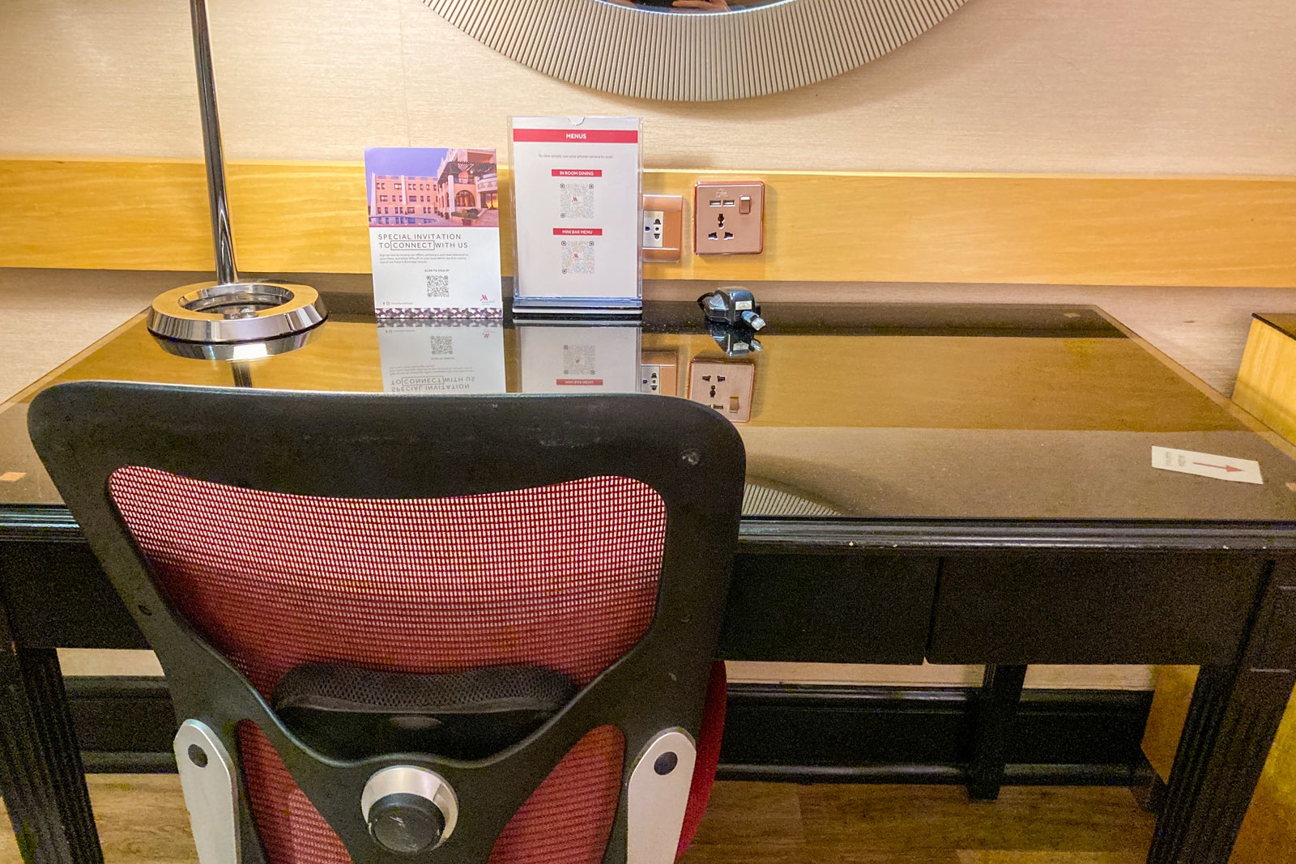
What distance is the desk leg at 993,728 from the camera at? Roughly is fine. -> 1.7 m.
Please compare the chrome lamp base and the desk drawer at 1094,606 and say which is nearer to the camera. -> The desk drawer.
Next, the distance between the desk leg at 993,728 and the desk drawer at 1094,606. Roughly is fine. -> 0.6 m.
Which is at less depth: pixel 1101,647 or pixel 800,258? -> Pixel 1101,647.
